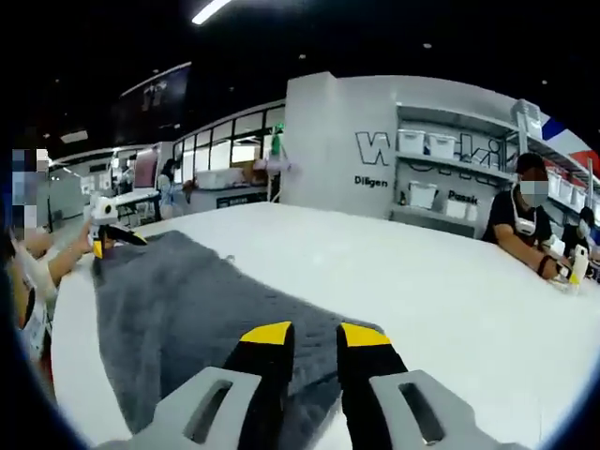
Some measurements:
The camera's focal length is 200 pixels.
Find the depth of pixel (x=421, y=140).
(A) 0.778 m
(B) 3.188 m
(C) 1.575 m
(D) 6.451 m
C
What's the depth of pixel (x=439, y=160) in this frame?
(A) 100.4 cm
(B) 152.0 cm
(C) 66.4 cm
B
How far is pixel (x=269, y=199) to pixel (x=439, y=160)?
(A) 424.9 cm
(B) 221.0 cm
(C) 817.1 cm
B
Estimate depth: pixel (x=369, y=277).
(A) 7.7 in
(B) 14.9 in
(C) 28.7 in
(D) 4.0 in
B
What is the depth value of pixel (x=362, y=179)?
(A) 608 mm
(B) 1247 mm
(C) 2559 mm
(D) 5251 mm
C
